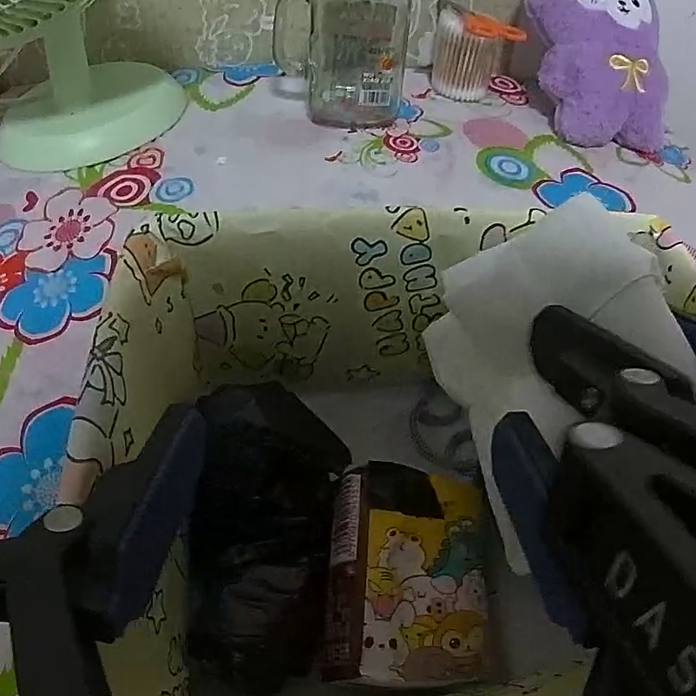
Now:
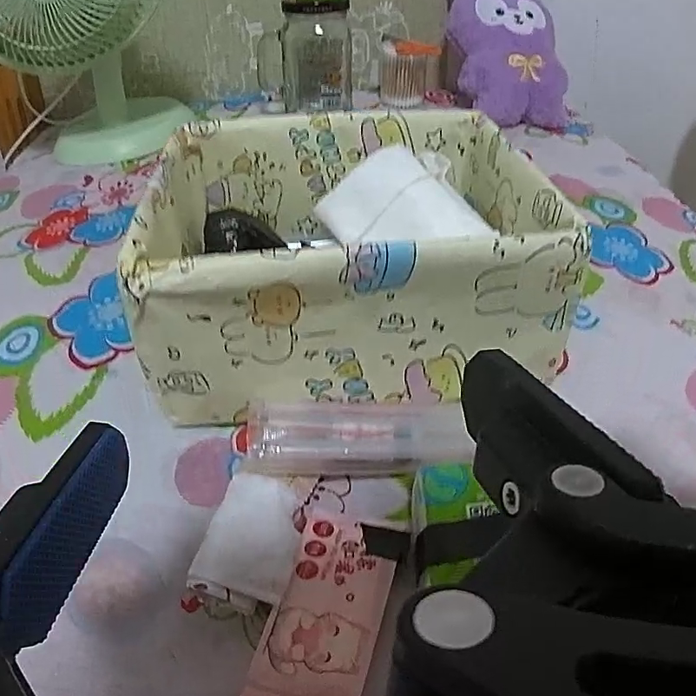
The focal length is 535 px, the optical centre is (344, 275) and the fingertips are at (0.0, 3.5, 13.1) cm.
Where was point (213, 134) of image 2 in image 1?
[204, 240]
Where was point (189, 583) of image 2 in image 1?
out of view
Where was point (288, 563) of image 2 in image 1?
out of view
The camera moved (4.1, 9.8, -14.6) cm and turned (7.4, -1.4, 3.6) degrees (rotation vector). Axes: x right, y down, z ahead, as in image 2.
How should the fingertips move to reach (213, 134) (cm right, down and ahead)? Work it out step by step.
Same point in image 1: (204, 240)
Lens distortion: small
With the camera's turn undone = (204, 240) rotated by (-7.4, 1.4, -3.6) degrees = (218, 318)
Parallax in y = 318 − 134 = 184 px
Pixels from centre = 318 − 275 = 43 px
Depth = (focal length × move down − pixels from centre × move ahead) ÷ parallax = (535 × 9.8 − 43 × (-14.6)) ÷ 184 = (5243 − (-627.8)) ÷ 184 = 5870.8 ÷ 184 = 31.9 cm
Right of the camera ≈ -8.2 cm
Down from the camera ≈ -8.8 cm
Offset = (right, down, depth) − fingertips = (-8.2, -8.8, 31.9) − (0.0, 3.5, 13.1) = (-8.2, -12.3, 18.8) cm
Between the fingers? no
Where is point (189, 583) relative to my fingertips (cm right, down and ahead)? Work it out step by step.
Same point in image 1: out of view, so can't triangulate
Estimated depth ≈ 16.7 cm
Right of the camera ≈ -5.7 cm
Down from the camera ≈ 11.3 cm
Offset = (right, down, depth) − fingertips = (-5.7, 11.3, 16.7) − (0.0, 3.5, 13.1) = (-5.7, 7.8, 3.6) cm
Between the fingers? no
